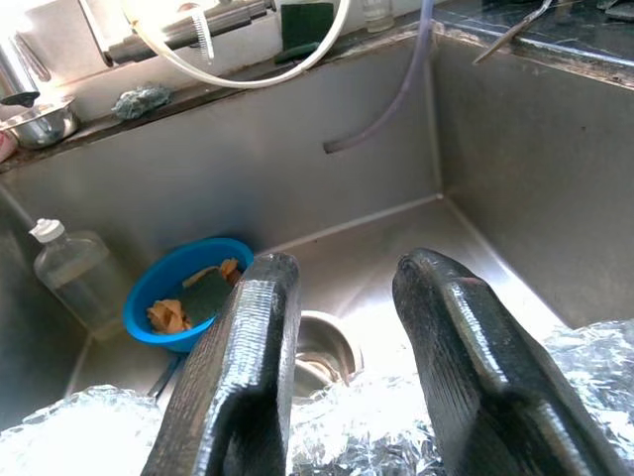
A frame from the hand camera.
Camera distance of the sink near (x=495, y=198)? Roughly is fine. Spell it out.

Sixteen inches

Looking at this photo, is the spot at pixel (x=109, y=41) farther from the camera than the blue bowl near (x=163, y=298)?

No

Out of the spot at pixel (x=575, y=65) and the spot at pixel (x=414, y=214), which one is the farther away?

The spot at pixel (x=414, y=214)

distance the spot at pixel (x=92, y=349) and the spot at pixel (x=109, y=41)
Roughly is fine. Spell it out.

Fourteen inches

